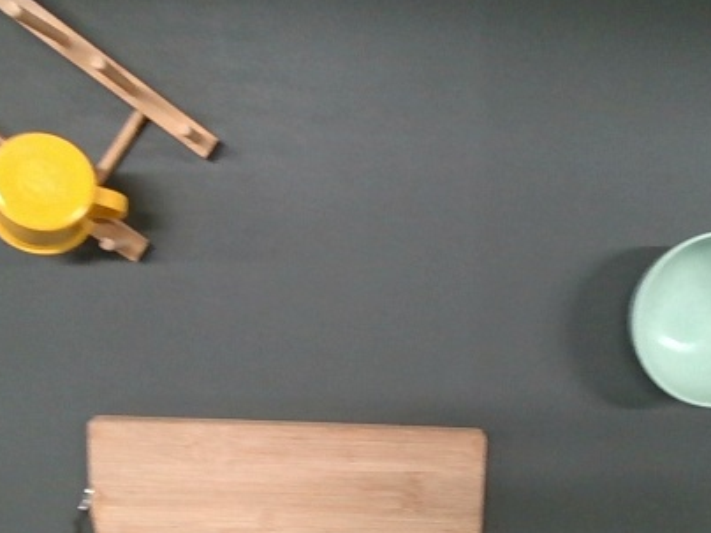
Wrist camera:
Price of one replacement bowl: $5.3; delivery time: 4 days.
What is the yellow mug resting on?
The yellow mug is resting on a wooden frame with pegs.

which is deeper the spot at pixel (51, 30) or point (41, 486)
Point (41, 486)

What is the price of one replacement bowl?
$5.3

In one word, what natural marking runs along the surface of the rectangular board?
Grain

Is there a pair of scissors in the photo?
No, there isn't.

